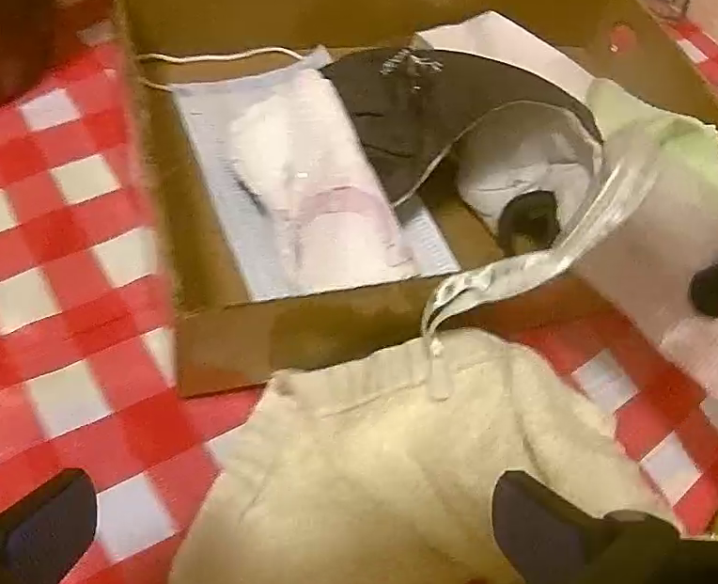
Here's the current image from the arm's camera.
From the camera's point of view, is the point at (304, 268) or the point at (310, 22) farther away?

The point at (310, 22).

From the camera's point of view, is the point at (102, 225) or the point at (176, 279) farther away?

The point at (102, 225).

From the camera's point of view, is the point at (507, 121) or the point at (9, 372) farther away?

The point at (507, 121).

